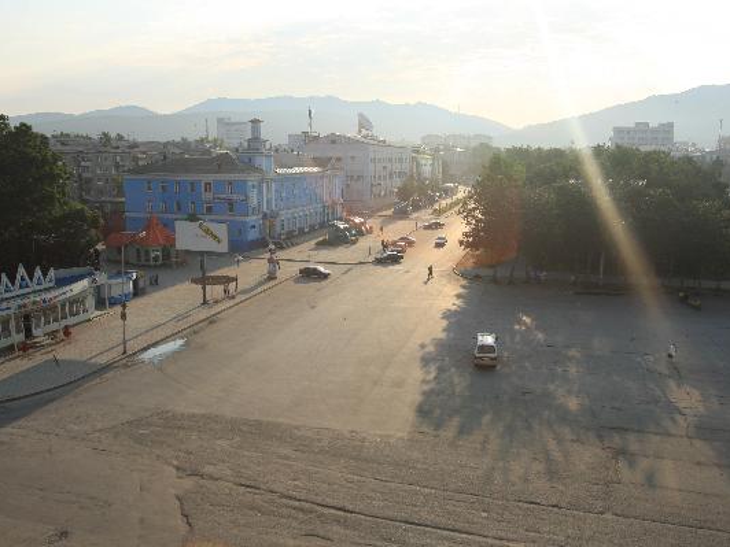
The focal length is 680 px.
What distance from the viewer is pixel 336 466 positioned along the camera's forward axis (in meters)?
18.3

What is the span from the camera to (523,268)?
50.1 meters

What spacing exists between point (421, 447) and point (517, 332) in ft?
47.2

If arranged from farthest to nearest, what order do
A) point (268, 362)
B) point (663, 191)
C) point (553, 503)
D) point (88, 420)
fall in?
point (663, 191)
point (268, 362)
point (88, 420)
point (553, 503)

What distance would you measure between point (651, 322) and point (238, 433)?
76.1 feet

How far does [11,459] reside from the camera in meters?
18.8

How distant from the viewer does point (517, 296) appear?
134ft

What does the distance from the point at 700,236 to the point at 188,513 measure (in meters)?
35.8

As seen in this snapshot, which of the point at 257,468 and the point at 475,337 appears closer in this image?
the point at 257,468

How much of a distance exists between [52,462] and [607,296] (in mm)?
32162

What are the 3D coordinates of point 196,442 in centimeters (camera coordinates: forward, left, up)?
(1993, 491, -494)

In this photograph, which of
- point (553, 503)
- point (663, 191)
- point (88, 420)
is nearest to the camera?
point (553, 503)

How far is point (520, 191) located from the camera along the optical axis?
160 feet

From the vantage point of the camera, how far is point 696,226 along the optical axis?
41.3 metres

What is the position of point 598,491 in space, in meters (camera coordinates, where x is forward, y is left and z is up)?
(17.10, -5.88, -5.48)

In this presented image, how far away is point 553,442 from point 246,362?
42.4ft

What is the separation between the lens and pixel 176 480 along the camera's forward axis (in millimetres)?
17651

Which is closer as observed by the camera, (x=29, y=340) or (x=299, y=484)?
(x=299, y=484)

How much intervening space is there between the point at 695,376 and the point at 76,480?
2204 cm

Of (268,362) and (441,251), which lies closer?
(268,362)

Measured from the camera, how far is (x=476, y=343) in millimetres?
28397

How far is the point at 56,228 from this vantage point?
1570 inches

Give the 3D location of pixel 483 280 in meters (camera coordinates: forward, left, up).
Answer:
(45.76, -7.98, -0.46)
